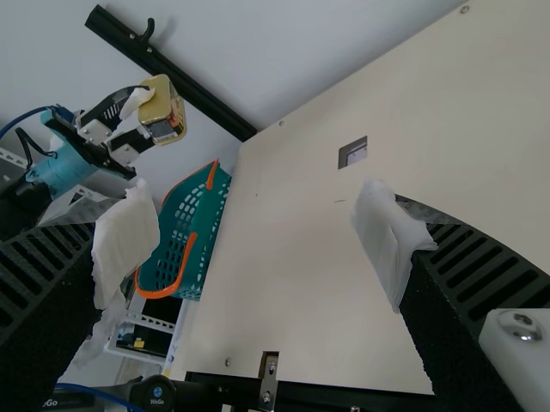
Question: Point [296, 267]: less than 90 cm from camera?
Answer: Yes

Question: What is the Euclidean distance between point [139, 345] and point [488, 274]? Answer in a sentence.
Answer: They're about 162.4 cm apart.

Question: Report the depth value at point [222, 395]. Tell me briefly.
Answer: Close to 57.6 cm.

